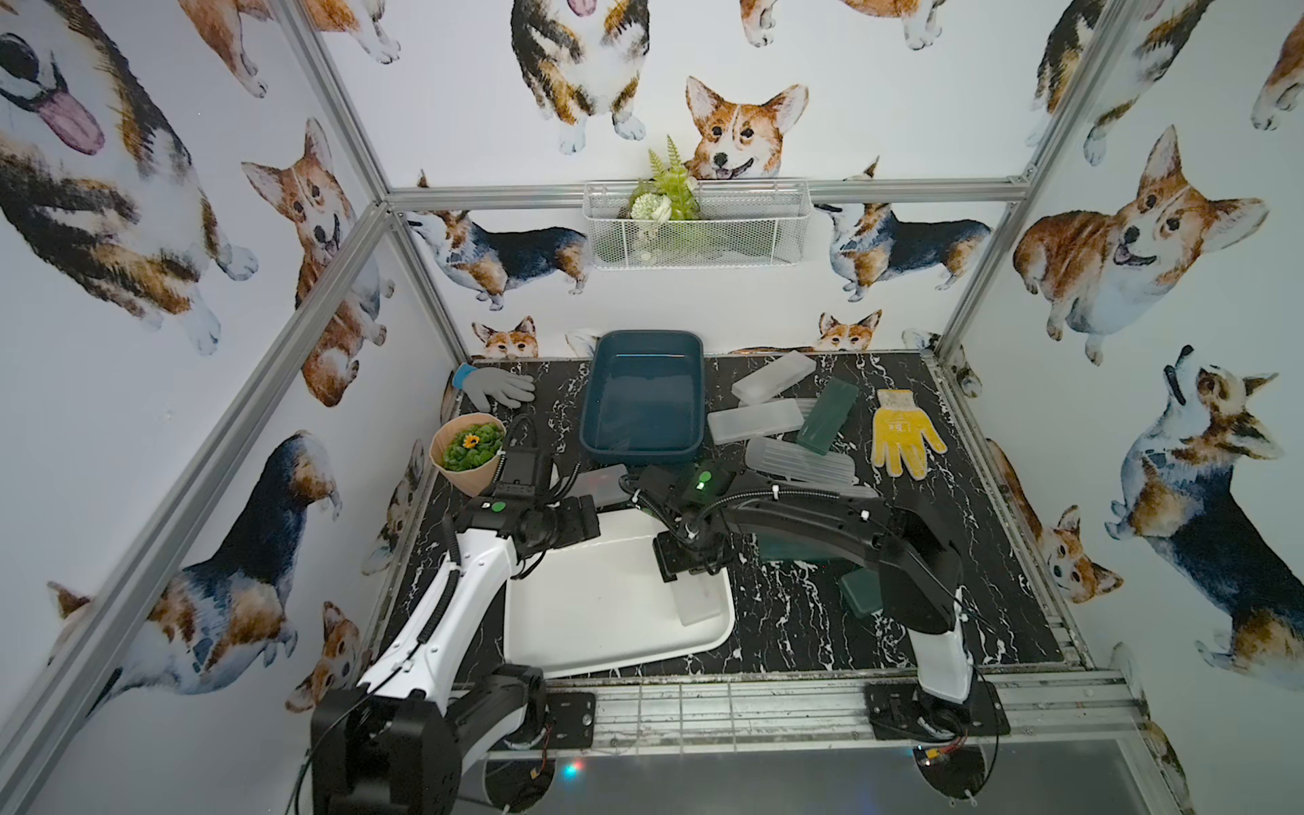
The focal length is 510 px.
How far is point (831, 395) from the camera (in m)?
1.169
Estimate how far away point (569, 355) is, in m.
1.264
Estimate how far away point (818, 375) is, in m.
1.208
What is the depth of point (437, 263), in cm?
106.6
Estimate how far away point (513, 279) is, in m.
1.115
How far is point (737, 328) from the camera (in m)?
1.241
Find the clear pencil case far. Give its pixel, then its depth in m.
(758, 384), 1.139 m
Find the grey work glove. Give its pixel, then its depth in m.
(484, 384), 1.185 m
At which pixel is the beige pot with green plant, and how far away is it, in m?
(460, 443), 0.932 m
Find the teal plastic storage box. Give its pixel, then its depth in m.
(643, 396), 1.159 m
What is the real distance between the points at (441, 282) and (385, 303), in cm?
18.0
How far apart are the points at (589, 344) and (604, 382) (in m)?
0.139
